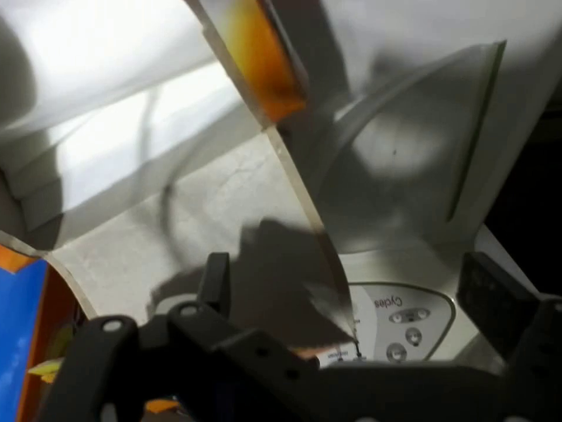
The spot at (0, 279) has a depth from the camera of 9.7 in.
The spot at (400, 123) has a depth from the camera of 15.0 in.
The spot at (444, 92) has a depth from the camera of 14.5 in.
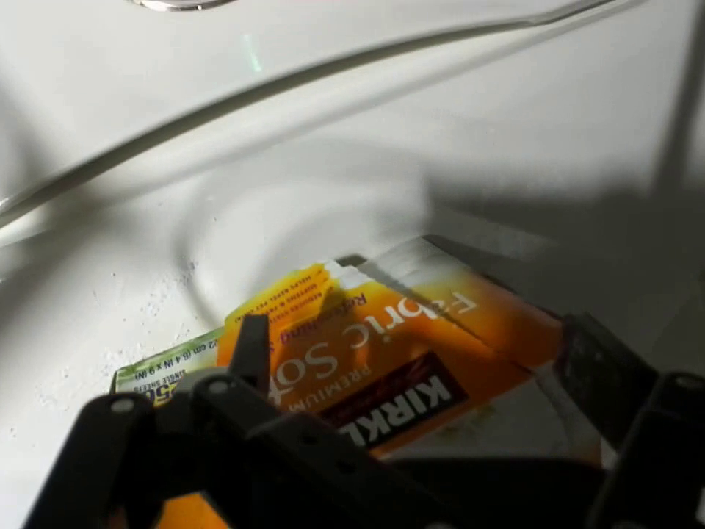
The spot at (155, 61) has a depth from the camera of 10.5 in.
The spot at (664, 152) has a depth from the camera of 14.4 in.
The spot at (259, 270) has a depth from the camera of 11.4 in.
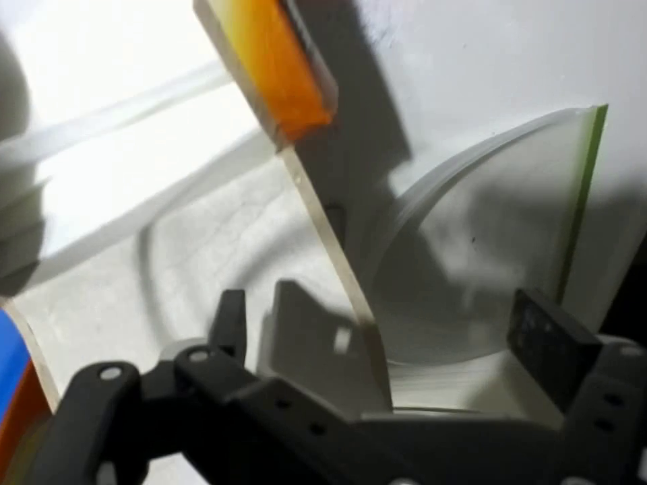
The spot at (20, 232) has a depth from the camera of 9.3 in.
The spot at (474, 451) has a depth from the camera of 3.5 in.
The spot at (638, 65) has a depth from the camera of 13.0 in.
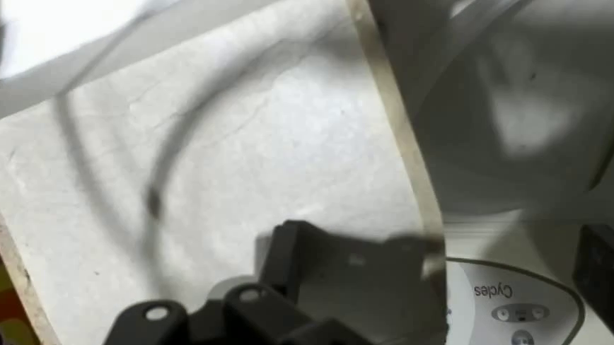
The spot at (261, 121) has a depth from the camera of 6.4 in.
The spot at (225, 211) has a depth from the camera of 6.8 in.
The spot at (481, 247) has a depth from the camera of 17.0 in.
